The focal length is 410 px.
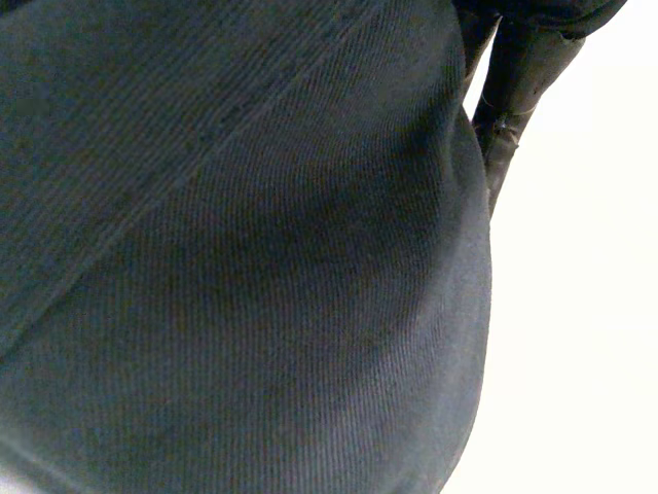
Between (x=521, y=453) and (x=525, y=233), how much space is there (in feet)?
0.850

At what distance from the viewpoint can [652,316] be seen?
1.505 feet

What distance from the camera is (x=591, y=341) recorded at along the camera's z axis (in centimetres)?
46.7

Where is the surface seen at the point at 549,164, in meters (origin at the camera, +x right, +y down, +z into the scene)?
(0.286, -0.102, 0.514)

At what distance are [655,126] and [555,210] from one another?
0.521 feet

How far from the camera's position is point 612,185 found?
49.3 cm

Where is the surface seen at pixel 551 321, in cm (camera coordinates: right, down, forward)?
(27.0, 9.3, 48.0)

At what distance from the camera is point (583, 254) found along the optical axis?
486mm

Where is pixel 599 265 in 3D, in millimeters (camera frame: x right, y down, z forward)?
(328, 25, 480)

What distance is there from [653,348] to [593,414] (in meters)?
0.100

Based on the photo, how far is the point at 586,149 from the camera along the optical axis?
50.7 centimetres

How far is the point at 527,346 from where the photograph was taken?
0.481 metres

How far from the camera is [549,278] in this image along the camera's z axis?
19.26 inches

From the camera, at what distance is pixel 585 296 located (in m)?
0.477

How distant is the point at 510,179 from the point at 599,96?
156 mm

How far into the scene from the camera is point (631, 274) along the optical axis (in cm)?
47.1

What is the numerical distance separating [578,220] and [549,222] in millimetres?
33

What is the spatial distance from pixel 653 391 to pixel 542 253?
187mm
